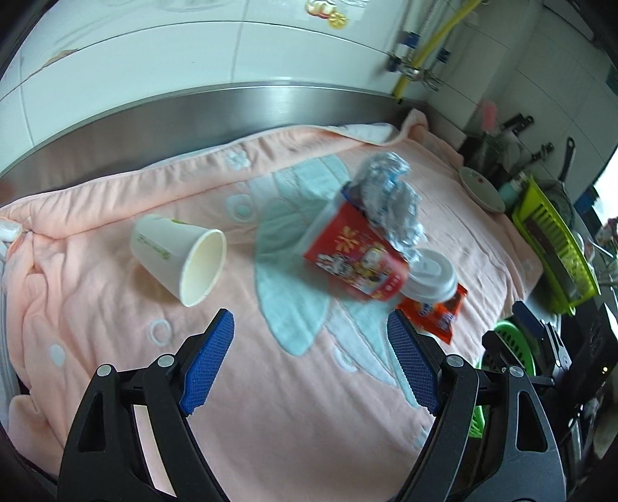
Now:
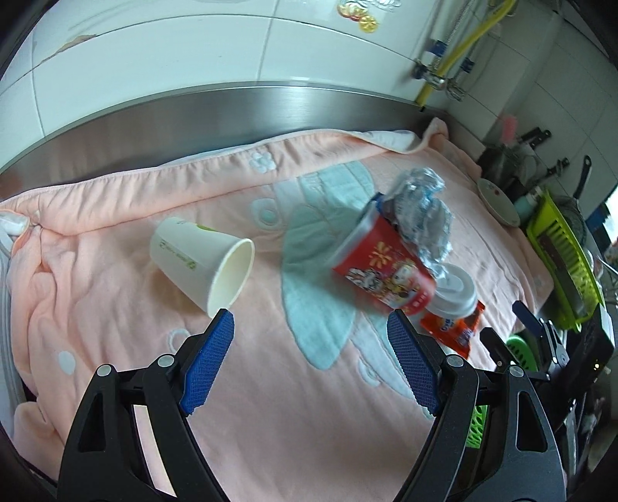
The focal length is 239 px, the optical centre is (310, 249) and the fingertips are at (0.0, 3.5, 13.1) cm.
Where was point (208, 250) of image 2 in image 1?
[181, 241]
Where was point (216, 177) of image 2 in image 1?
[193, 177]
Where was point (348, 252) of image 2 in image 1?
[314, 238]
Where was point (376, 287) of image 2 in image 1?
[346, 272]
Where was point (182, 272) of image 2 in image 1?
[159, 264]
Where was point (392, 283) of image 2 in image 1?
[361, 267]
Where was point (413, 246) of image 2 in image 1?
[382, 231]
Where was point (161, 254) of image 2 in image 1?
[140, 248]
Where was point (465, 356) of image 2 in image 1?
[449, 342]
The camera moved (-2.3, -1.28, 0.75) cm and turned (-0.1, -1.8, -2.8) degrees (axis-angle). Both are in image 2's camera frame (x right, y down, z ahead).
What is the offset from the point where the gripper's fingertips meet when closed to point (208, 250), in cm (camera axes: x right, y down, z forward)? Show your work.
Match in image 1: (181, 241)
Lens distortion: too large to triangulate
Estimated depth ≈ 17.3 cm
Right of the camera ≈ -7.9 cm
Down from the camera ≈ 0.0 cm
Offset = (right, down, depth) - fingertips = (-7.9, 0.0, 17.3) - (0.0, 3.5, 13.1) = (-7.9, -3.5, 4.2) cm
Is that point where the fingertips would close? no
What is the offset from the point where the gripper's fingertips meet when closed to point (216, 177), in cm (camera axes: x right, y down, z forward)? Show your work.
Match in image 1: (193, 177)
Lens distortion: too large to triangulate
Estimated depth ≈ 27.9 cm
Right of the camera ≈ -12.1 cm
Down from the camera ≈ -9.2 cm
Offset = (right, down, depth) - fingertips = (-12.1, -9.2, 27.9) - (0.0, 3.5, 13.1) = (-12.1, -12.7, 14.8) cm
Is that point where the fingertips would close? no
